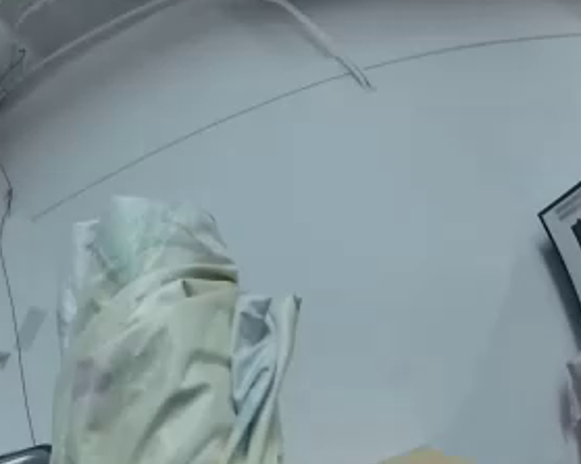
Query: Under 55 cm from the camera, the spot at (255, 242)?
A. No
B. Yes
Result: A
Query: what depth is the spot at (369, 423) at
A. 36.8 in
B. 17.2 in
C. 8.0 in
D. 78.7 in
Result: A
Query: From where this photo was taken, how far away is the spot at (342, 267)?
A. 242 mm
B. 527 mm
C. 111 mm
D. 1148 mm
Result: D
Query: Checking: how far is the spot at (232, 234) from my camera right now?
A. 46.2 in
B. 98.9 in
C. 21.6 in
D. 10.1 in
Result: A
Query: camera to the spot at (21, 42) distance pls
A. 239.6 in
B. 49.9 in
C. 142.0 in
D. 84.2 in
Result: B
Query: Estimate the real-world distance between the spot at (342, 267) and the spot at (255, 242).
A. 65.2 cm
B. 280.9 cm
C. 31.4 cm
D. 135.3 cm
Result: C
